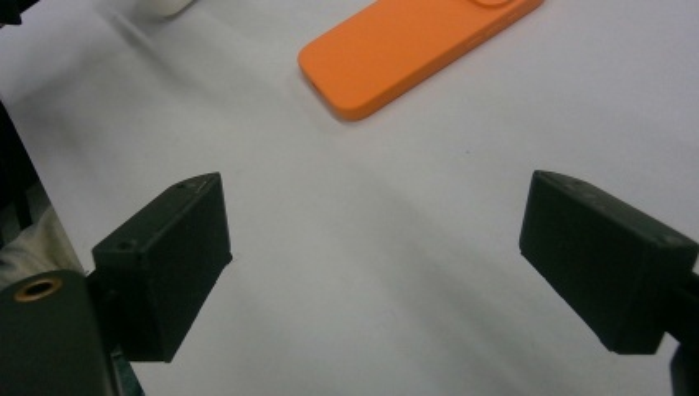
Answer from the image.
Point (89, 226) or point (261, 357), farther from camera?
Answer:
point (89, 226)
How far away does point (55, 78) sit from the point where this was shot?
Answer:
33.3 centimeters
Depth of point (167, 58) from the viewer?
Answer:
29.9 centimeters
